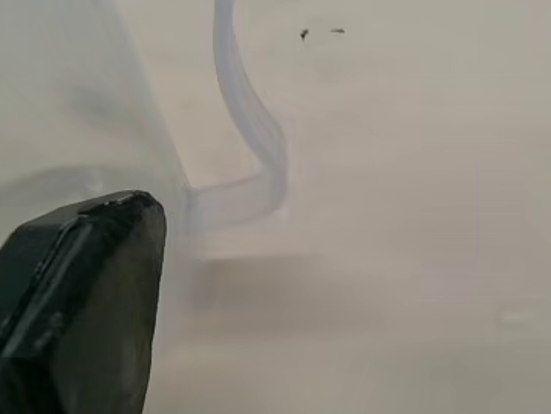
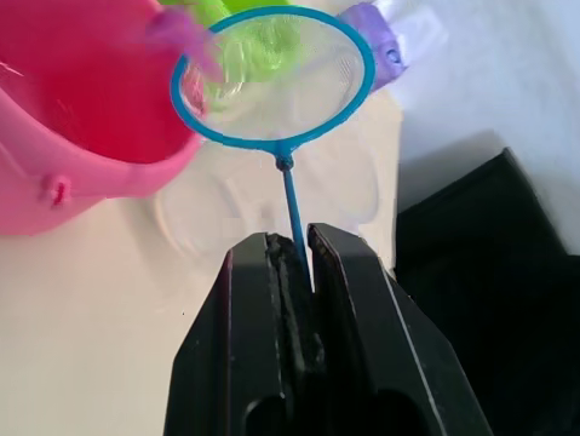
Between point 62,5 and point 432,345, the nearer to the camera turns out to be point 432,345.
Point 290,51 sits nineteen centimetres from the camera.
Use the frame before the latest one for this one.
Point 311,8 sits twenty-four centimetres from the camera.
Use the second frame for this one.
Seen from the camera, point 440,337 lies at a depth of six centimetres.
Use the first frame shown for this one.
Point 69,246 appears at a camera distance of seven centimetres.
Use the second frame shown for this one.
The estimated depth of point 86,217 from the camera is twenty-six centimetres.
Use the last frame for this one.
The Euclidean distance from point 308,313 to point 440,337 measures two centimetres.
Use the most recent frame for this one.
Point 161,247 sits thirty centimetres from the camera.
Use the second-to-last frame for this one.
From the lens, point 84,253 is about seven centimetres away.
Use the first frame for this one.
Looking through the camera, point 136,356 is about eight centimetres away.
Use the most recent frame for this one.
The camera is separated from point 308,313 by seven centimetres.
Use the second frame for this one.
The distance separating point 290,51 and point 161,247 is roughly sixteen centimetres.
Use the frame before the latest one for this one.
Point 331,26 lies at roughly twenty-four centimetres from the camera.
